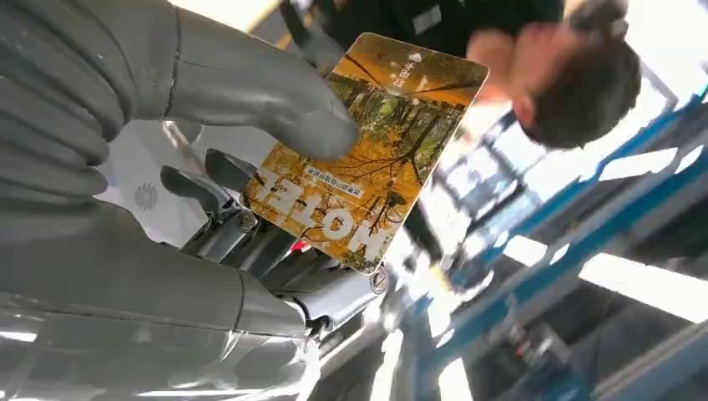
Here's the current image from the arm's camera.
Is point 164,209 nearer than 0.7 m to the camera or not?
no
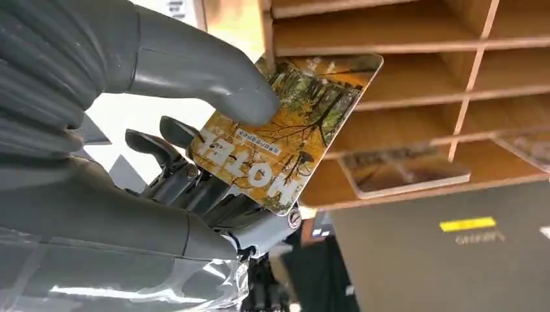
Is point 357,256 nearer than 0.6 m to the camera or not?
yes
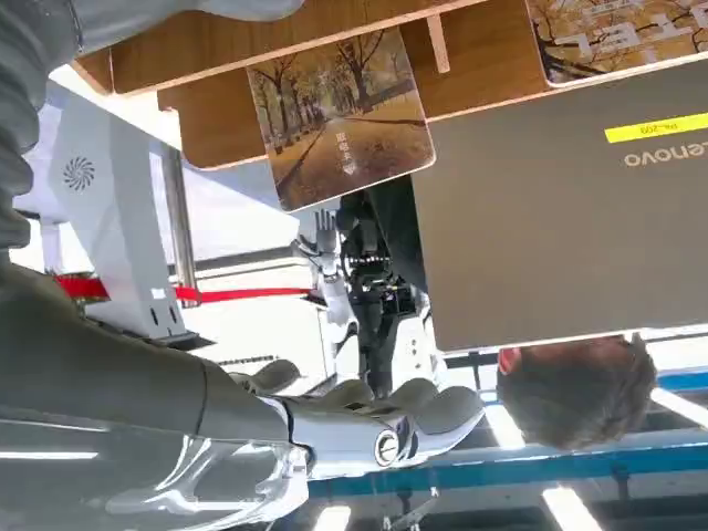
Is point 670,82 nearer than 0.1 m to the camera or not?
no
